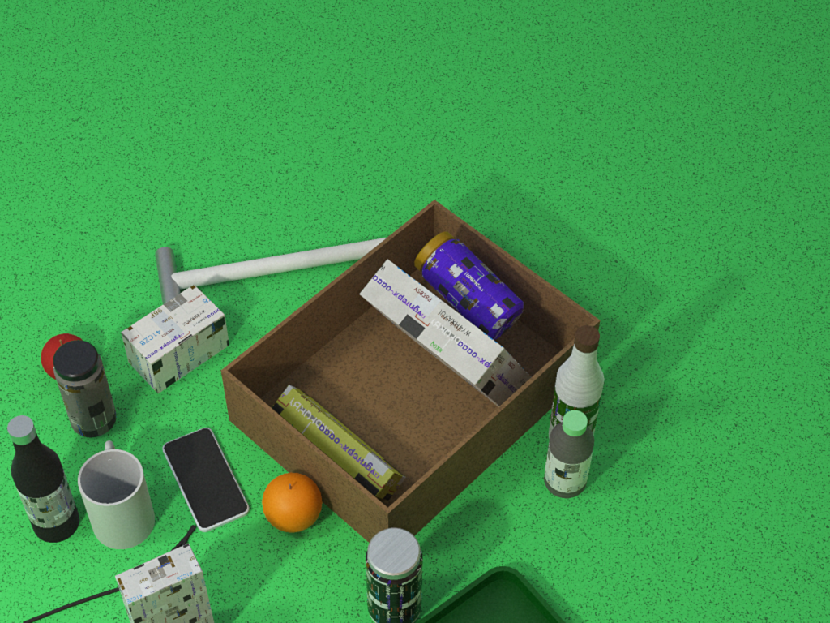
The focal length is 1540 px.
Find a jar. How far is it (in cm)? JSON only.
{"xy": [394, 577], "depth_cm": 178.6}
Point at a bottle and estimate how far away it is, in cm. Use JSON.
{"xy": [569, 456], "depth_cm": 193.0}
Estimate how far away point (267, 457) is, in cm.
204.5
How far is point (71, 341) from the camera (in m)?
1.972
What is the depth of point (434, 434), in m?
2.065
